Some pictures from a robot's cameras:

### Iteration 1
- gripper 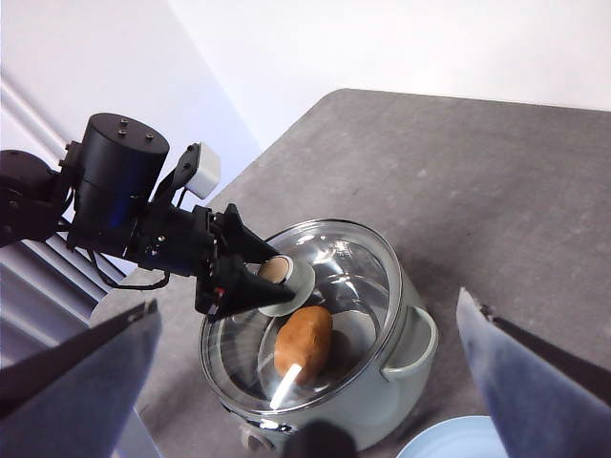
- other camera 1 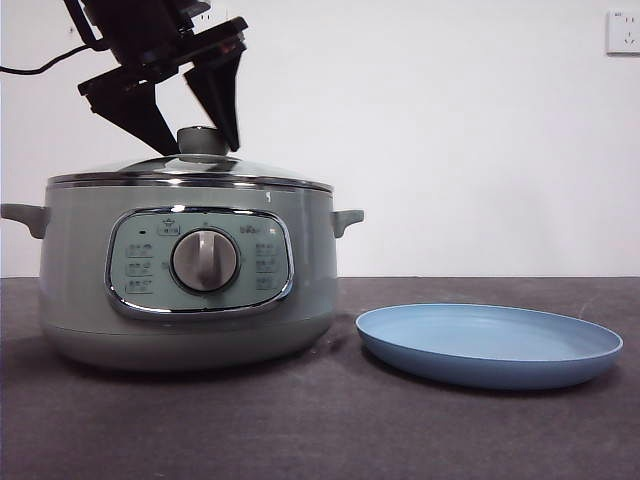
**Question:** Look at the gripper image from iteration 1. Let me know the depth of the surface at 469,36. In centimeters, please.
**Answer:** 72


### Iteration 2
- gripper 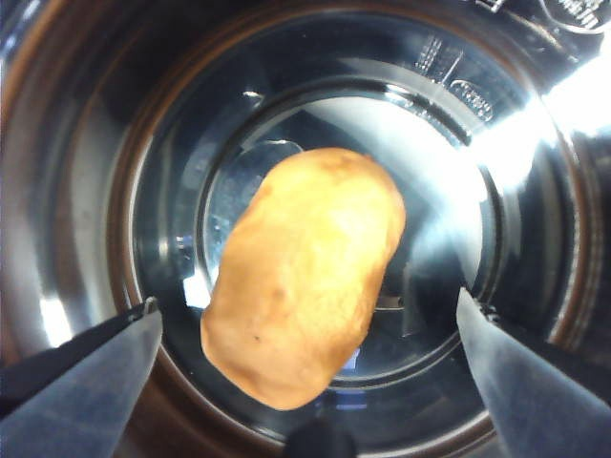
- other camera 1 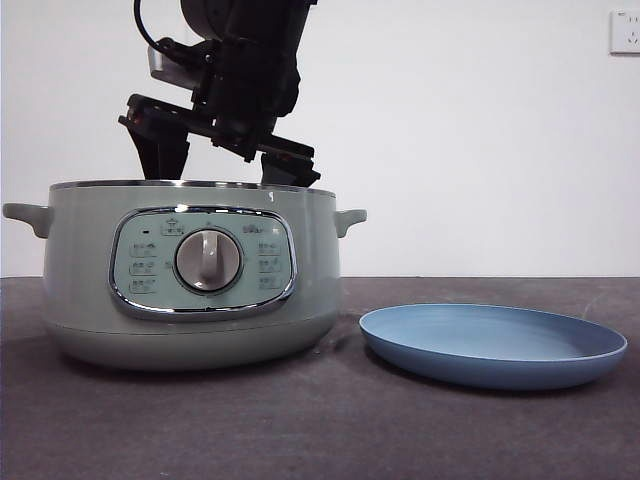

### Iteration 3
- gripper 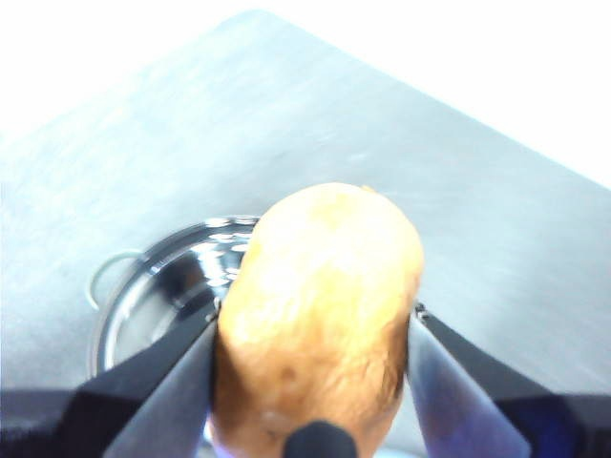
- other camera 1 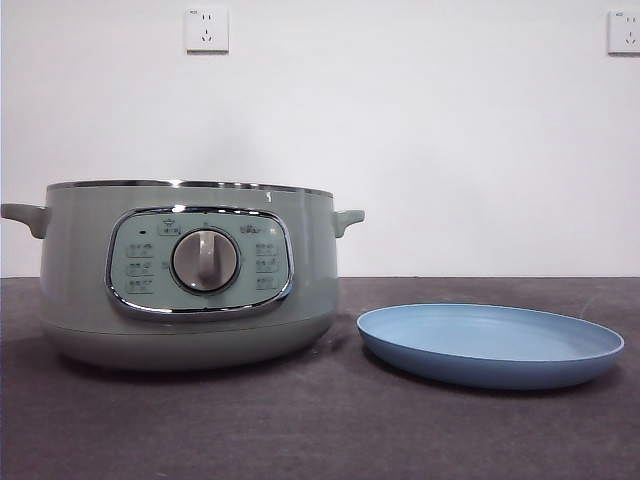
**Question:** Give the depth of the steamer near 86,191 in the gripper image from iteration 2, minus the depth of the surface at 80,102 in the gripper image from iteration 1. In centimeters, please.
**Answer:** -119

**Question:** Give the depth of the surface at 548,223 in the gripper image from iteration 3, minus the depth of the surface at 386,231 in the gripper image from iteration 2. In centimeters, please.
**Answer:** 45

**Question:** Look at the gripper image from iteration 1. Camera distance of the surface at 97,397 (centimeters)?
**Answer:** 10

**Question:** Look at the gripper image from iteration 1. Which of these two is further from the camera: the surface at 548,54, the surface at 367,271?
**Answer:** surface at 548,54

